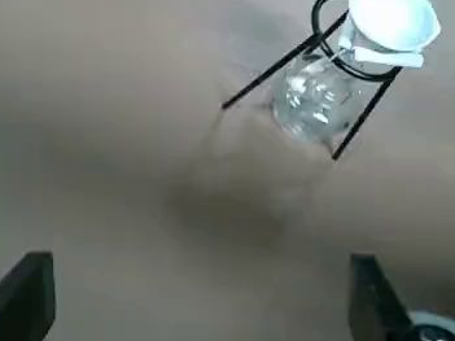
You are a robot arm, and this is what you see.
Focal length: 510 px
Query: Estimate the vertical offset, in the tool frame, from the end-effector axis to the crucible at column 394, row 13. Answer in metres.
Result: Up: 0.084 metres.
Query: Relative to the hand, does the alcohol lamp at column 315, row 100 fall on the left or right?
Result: Right.
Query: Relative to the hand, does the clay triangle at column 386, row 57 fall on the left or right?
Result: Right.
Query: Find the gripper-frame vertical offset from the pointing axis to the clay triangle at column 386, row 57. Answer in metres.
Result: Up: 0.053 metres.
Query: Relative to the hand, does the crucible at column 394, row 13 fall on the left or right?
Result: Right.
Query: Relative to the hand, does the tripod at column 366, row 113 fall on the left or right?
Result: Right.
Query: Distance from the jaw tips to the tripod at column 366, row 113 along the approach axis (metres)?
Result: Approx. 0.268 metres.
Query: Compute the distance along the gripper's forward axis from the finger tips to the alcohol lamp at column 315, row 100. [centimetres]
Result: Approx. 30.6 centimetres.
